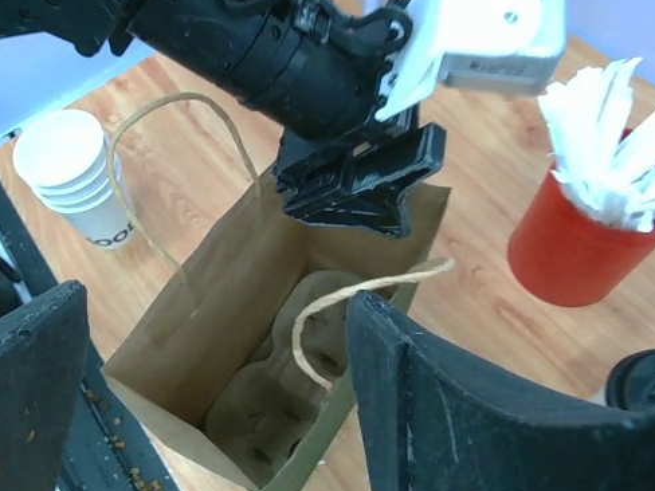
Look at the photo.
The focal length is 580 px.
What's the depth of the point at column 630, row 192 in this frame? The range from the camera to the point at column 630, row 192 is 16.7 in.
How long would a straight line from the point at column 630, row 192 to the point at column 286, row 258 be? Measured point to point, the point at column 630, row 192 and the point at column 286, row 258 are 10.1 in apart.
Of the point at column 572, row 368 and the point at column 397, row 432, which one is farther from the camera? Of the point at column 397, row 432 and the point at column 572, row 368, the more distant from the viewpoint is the point at column 572, row 368.
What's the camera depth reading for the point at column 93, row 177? Measured from the camera, the point at column 93, row 177 is 20.2 in away.
